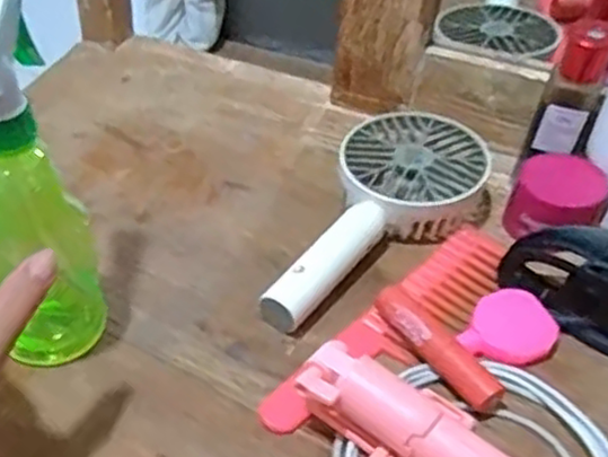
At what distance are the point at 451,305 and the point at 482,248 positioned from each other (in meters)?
0.055

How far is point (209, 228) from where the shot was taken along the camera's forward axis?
20.38 inches

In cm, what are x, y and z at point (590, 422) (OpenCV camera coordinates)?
(14.5, 10.3, 42.1)

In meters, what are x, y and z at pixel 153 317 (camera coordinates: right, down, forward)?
(-0.094, 0.056, 0.454)

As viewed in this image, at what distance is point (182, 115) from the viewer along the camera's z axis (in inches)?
24.28

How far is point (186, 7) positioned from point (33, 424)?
1267mm

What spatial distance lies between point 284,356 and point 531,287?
0.535 ft

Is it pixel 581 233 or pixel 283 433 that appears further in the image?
pixel 581 233

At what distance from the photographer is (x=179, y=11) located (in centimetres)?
153.0

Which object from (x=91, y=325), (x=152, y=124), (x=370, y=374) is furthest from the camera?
(x=152, y=124)

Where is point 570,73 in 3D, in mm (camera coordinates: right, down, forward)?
(157, -93, 516)

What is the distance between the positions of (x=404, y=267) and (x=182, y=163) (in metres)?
0.184

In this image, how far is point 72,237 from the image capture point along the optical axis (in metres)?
0.393

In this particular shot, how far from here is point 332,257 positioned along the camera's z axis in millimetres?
468

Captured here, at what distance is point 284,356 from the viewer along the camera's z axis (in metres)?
0.444

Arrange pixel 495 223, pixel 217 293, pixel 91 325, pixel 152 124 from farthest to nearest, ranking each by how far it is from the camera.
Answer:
pixel 152 124 → pixel 495 223 → pixel 217 293 → pixel 91 325

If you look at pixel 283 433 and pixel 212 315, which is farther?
pixel 212 315

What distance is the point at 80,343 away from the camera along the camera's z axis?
423 millimetres

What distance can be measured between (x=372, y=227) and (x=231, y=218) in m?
0.099

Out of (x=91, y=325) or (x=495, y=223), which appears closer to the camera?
(x=91, y=325)

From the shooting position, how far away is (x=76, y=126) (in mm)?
593

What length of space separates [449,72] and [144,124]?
0.230 meters

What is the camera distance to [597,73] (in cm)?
51.1
